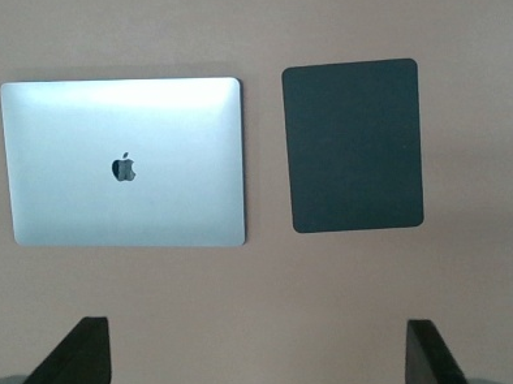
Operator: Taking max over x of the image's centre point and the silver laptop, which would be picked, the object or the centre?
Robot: The centre.
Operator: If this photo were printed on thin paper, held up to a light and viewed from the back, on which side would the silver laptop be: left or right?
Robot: Right.
